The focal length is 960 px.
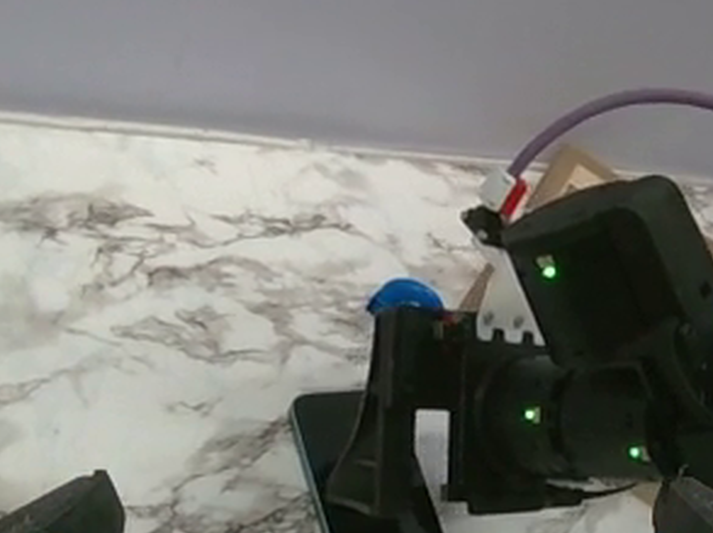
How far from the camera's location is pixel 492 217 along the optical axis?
0.472m

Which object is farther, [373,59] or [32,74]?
[373,59]

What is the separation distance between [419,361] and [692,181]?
22.15 inches

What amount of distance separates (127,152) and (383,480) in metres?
0.322

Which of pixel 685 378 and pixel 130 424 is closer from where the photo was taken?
pixel 685 378

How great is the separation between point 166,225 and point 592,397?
33.7 cm

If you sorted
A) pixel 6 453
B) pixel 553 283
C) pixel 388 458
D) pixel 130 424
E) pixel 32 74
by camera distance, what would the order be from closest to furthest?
pixel 553 283 < pixel 388 458 < pixel 6 453 < pixel 130 424 < pixel 32 74

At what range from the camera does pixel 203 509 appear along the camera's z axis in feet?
1.660

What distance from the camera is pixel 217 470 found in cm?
52.5

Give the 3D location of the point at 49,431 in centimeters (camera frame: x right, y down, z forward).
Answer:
(-16.1, 8.8, 50.6)

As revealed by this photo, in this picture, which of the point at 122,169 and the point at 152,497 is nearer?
the point at 152,497

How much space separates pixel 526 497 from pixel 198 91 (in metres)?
0.375

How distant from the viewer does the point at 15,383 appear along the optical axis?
1.701 feet

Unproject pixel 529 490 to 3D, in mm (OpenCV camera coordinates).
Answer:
(86, 111, 461)

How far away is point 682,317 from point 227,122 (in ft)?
1.442

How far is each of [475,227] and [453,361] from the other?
7.1 cm

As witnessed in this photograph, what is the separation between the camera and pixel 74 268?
1.908 ft

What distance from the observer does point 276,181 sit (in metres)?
0.697

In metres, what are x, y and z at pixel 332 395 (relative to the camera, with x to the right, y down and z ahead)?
(-0.014, 0.079, 0.577)

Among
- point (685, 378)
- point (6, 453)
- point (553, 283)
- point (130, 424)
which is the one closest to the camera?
point (685, 378)

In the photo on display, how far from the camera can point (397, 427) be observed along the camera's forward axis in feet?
1.481

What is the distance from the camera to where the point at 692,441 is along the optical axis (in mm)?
344

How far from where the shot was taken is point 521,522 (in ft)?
1.890
